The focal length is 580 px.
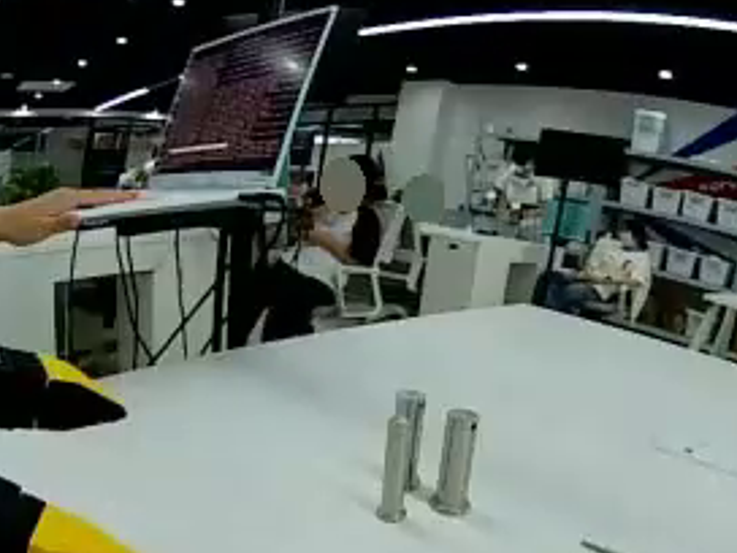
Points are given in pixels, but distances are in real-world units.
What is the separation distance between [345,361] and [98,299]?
2066 mm

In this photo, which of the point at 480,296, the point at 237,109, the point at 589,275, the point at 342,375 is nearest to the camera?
the point at 342,375

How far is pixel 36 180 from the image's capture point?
250.6 cm

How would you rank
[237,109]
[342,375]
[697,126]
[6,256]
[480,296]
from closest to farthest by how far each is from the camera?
1. [342,375]
2. [237,109]
3. [6,256]
4. [480,296]
5. [697,126]

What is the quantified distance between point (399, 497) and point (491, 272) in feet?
10.99

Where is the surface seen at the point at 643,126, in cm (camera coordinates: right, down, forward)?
(249.3, -156.8, 494.8)

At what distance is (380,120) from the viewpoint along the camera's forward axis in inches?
247.44

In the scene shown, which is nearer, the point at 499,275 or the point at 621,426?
the point at 621,426

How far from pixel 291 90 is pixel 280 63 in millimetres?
55

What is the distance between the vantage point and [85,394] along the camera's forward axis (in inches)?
8.69

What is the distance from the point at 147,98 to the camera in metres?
5.17

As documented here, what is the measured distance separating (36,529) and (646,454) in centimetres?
48.8

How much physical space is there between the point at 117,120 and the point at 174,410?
5.50 meters

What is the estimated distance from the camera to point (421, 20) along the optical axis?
4.91 metres

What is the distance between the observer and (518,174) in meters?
4.68

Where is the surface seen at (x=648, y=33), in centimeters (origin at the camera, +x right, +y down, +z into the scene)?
(236.7, -240.0, 454.5)

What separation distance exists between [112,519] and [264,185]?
1.484 ft

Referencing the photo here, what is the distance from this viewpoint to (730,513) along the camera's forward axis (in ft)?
1.14

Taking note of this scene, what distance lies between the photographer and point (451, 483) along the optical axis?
33.6 cm

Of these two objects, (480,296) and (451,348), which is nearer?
(451,348)

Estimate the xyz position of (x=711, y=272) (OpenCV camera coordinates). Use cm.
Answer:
(288.8, -16.9, 433.0)

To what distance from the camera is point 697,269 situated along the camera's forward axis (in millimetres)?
4423

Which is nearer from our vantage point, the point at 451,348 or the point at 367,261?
the point at 451,348
